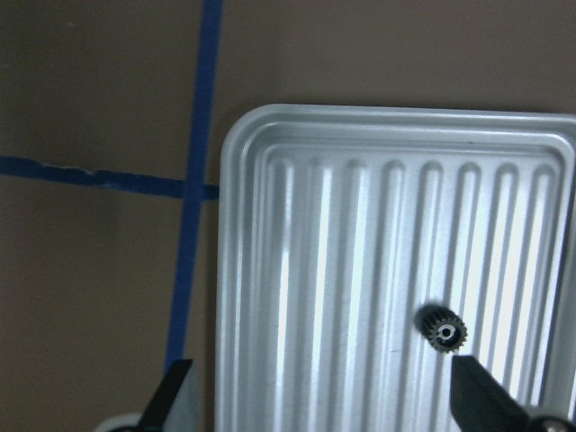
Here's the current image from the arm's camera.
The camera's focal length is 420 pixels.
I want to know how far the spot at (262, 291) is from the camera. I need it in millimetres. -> I'd say 215 millimetres.
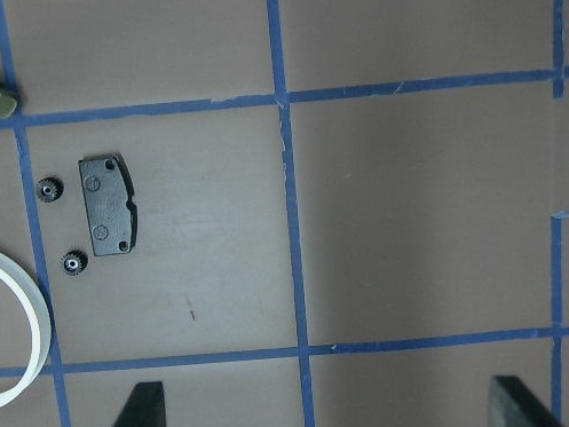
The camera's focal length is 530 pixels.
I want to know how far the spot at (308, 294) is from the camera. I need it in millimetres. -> I'd say 503 millimetres.
